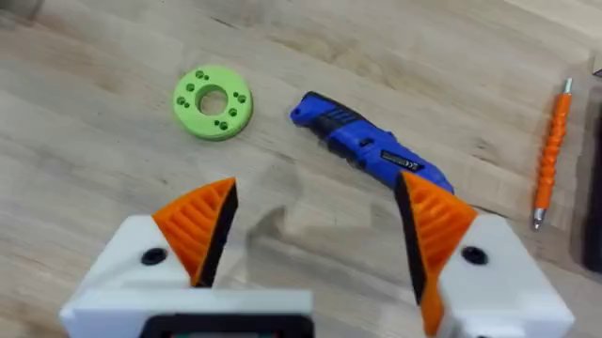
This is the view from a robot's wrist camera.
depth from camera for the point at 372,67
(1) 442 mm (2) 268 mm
(1) 442 mm

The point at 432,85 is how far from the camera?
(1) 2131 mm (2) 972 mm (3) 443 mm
(3) 443 mm

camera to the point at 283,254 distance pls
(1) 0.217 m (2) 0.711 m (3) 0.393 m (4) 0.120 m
(3) 0.393 m

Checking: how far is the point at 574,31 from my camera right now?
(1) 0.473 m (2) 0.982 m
(1) 0.473 m

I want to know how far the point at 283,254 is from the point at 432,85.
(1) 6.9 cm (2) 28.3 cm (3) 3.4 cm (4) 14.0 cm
(2) 28.3 cm

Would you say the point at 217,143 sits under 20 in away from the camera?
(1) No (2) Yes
(2) Yes

